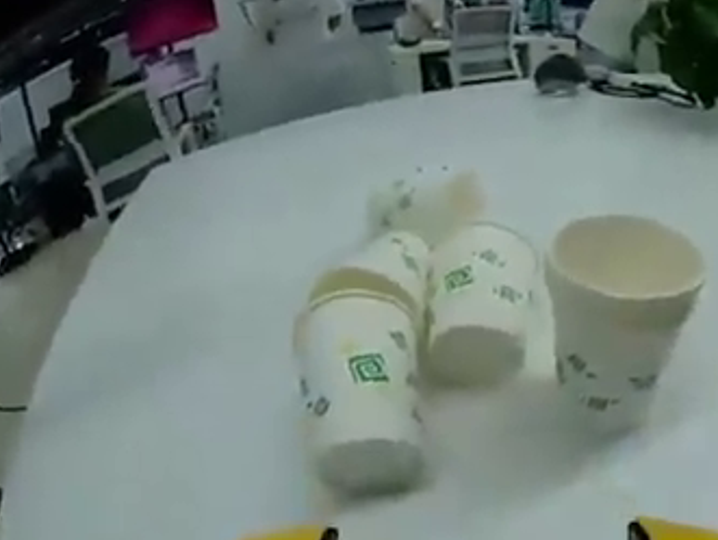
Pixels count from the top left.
The distance from the camera to the point at x=352, y=341 is 0.220 m.
In the comparison between the point at x=382, y=445 and the upright cup at x=623, y=313, the closer to the camera is the upright cup at x=623, y=313.
The tipped cups at x=363, y=384 and the paper cups at x=471, y=313 differ in depth, and the closer of them is the tipped cups.
The direct distance between the tipped cups at x=363, y=384 and the point at x=532, y=506 works out to 0.099 m.
From the lens, the point at x=480, y=68 is about 2.837 m away.
From the look of it, the point at x=532, y=506 is 0.184 m from the camera.
